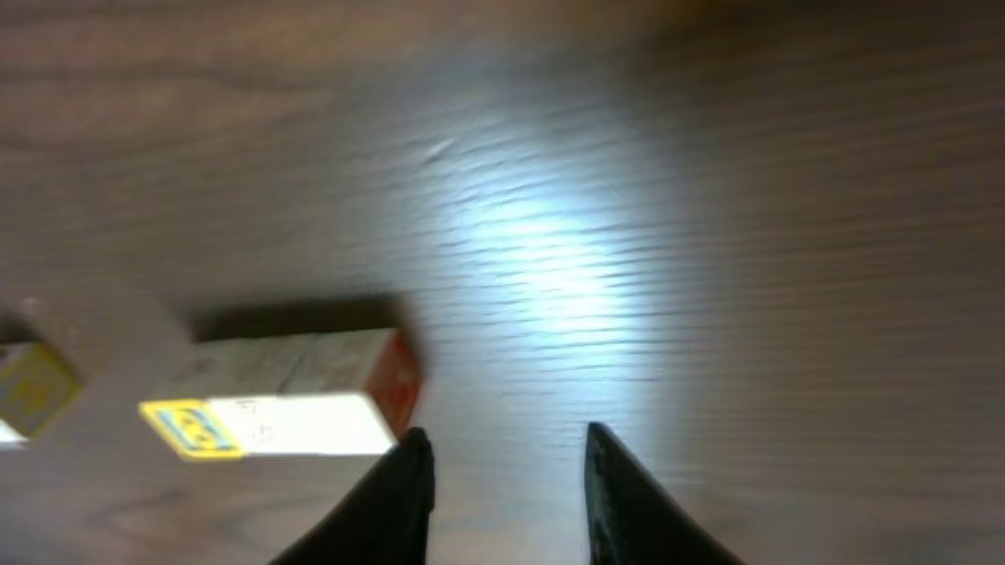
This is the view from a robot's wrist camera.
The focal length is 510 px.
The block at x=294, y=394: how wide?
around 39 millimetres
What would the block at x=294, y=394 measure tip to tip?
around 94 millimetres
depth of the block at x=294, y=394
around 158 millimetres
